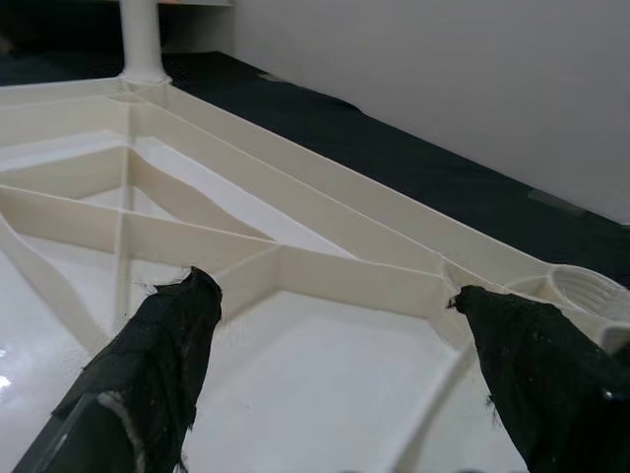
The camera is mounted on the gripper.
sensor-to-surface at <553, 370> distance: 7 cm
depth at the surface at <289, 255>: 24 cm
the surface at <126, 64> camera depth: 58 cm
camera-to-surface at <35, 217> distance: 25 cm
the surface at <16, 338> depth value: 19 cm
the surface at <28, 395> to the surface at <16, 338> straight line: 4 cm
